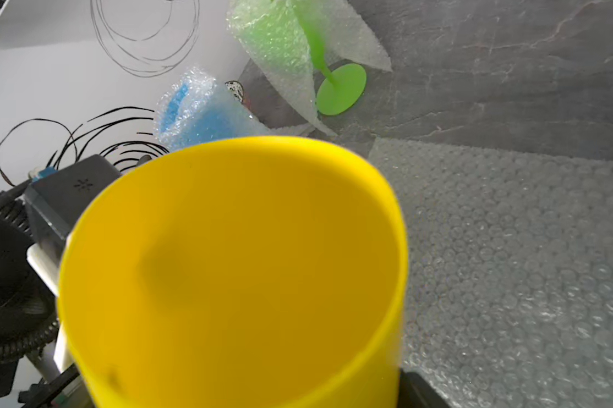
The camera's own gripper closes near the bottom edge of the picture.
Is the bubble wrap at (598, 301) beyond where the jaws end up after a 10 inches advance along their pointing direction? nope
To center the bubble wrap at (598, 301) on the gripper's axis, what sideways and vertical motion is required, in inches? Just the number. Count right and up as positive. +8.8, -3.3
